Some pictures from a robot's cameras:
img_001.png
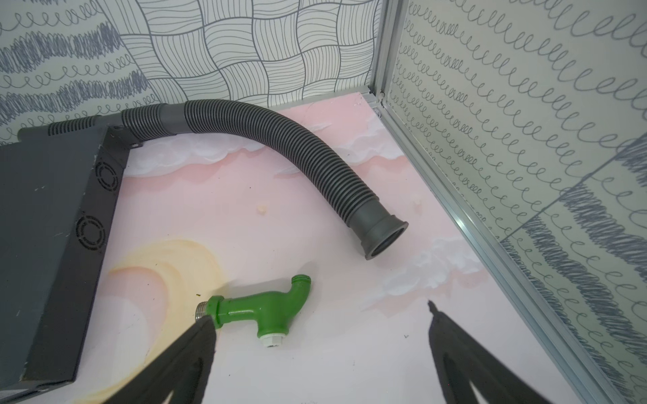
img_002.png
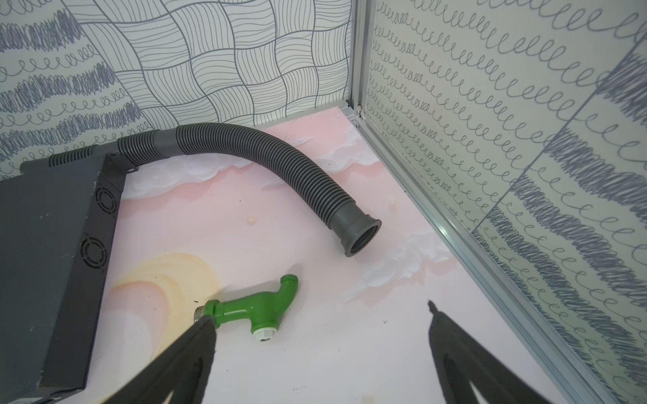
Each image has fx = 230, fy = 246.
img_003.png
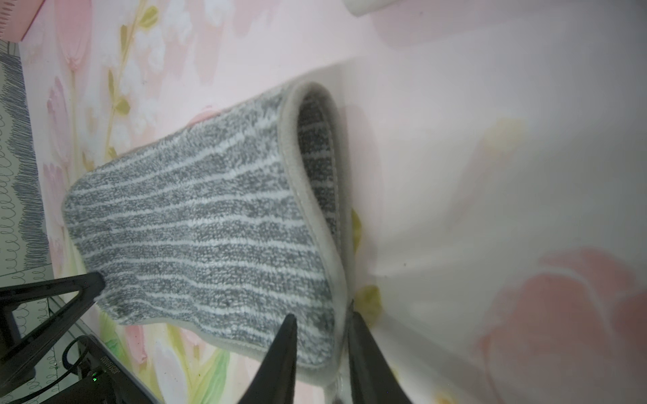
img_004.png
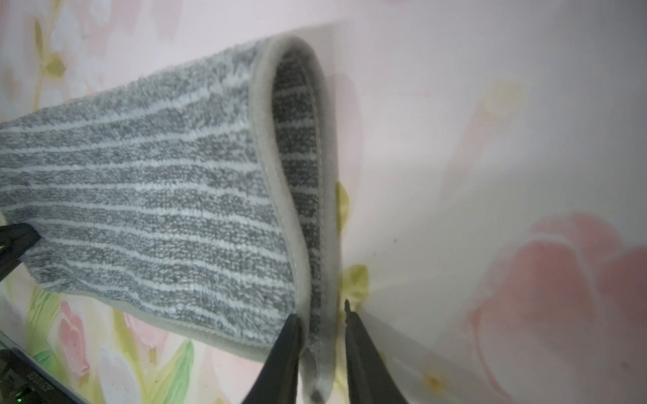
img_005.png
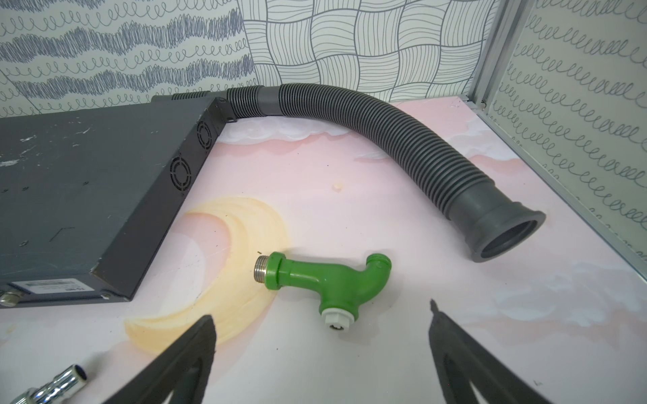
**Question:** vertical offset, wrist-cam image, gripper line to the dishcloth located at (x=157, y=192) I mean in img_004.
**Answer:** Up 38 mm.

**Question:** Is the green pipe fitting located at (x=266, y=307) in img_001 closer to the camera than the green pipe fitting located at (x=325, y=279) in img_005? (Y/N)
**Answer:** N.

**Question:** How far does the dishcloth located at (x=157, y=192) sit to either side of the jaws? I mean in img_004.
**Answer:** Left 85 mm.

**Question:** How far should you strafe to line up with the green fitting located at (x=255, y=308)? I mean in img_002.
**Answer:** Left 67 mm.

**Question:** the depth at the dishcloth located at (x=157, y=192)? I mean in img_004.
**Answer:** Roughly 116 mm.

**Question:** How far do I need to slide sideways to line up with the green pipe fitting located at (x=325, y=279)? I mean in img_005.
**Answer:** Right 3 mm.

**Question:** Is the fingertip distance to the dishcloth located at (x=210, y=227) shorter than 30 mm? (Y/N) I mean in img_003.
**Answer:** N.

